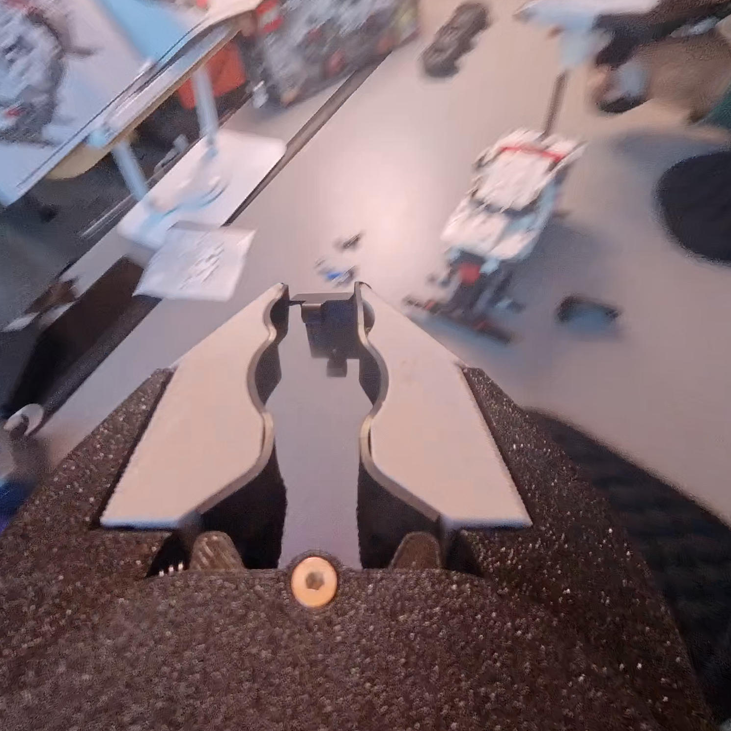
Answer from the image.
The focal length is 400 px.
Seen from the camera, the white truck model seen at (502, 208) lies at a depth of 13.2 inches.
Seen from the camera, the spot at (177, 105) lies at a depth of 74.1 inches.
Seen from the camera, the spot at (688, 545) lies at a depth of 10.9 inches.
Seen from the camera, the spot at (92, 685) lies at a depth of 1.7 inches.
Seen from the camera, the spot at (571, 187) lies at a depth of 17.2 inches.
